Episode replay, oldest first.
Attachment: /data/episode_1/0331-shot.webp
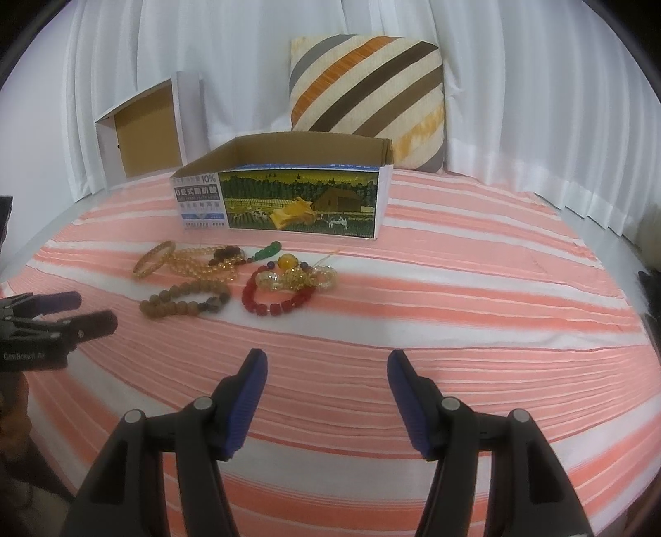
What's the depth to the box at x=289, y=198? 266 millimeters
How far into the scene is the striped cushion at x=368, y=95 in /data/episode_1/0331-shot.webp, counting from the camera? 448 millimeters
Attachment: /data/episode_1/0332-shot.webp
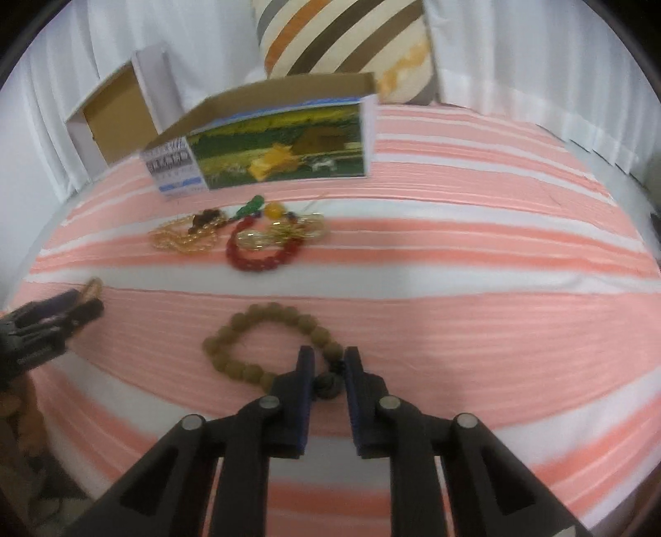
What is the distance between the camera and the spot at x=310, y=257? 178 millimeters
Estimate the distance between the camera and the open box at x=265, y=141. 212 millimeters
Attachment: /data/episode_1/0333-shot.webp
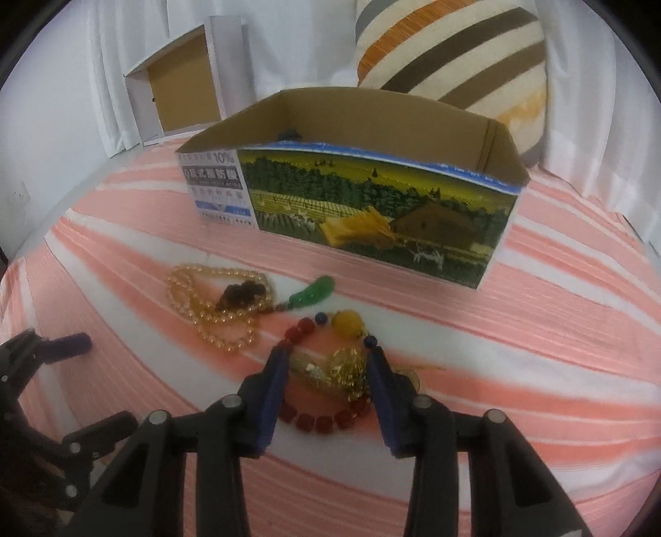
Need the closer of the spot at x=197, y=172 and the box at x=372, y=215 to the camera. the box at x=372, y=215
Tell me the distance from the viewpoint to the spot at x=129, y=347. 144 millimeters
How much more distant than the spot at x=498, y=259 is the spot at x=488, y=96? 88 millimeters
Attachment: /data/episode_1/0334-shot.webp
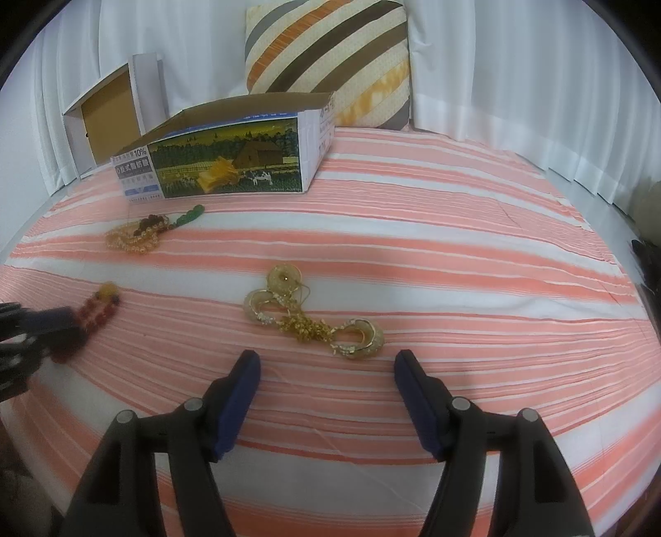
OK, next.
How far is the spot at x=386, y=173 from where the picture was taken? 287 millimeters
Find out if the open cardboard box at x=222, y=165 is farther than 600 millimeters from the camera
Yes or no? no
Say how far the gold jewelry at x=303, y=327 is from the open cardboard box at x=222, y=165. 198 millimeters
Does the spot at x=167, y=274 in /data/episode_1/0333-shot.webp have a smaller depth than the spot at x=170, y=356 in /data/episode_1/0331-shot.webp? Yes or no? no
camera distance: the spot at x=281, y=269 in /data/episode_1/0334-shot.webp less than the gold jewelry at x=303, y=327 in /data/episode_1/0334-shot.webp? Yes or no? no
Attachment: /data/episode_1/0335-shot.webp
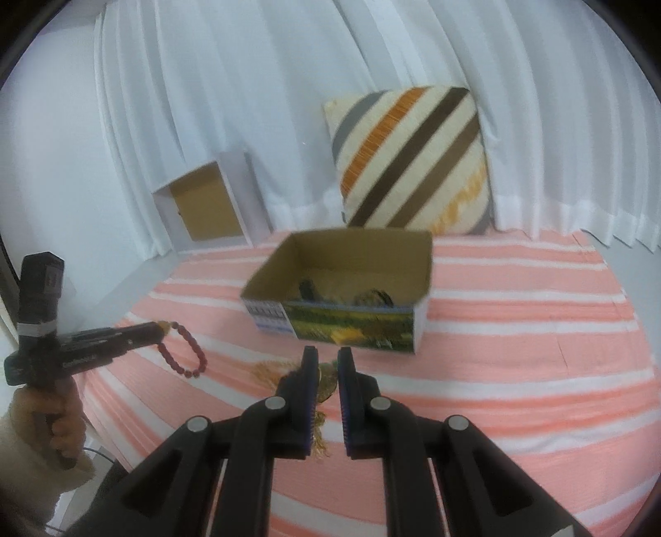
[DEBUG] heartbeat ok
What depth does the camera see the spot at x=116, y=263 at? 942 millimeters
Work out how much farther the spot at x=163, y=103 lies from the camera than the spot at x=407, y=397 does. 332 millimeters
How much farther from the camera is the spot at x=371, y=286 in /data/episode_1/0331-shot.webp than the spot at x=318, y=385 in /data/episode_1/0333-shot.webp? 96 millimeters
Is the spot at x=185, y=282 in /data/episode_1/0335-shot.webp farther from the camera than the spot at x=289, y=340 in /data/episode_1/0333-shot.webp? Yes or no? yes
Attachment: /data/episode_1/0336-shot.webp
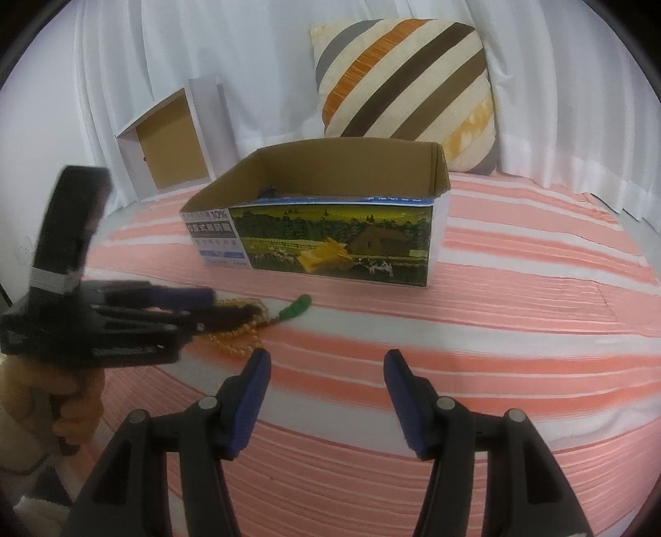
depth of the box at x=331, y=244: 217 millimeters
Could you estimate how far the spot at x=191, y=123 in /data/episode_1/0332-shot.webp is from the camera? 306 millimeters
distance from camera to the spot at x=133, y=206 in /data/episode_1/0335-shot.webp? 899 millimeters
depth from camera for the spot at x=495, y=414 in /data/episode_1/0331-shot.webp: 122 millimeters
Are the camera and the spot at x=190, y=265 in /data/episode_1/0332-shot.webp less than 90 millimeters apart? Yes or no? no
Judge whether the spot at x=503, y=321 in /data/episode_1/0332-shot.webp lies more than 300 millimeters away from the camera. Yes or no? no
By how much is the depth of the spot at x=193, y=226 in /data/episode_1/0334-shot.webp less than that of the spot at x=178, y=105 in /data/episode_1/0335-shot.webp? 387 millimeters
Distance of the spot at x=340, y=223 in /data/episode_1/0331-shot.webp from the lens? 276 millimeters
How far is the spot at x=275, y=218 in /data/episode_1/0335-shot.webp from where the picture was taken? 808 millimeters
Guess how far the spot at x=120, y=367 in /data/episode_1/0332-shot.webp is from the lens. 136 millimeters
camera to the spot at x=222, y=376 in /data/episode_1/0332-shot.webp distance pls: 130 millimeters
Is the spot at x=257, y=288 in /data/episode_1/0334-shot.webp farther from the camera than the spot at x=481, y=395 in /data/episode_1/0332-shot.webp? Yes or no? yes
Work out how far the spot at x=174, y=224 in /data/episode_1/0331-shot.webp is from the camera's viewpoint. 334 millimeters
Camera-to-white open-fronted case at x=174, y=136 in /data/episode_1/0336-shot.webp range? 613 millimeters
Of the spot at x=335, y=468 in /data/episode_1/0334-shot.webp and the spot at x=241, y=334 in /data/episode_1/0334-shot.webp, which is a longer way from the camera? the spot at x=241, y=334 in /data/episode_1/0334-shot.webp
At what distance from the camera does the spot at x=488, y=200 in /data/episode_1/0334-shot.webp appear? 252 millimeters
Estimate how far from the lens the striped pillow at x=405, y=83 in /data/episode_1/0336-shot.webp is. 354 millimeters
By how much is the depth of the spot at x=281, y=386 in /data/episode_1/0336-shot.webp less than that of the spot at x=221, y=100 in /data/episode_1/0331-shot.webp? 377 millimeters
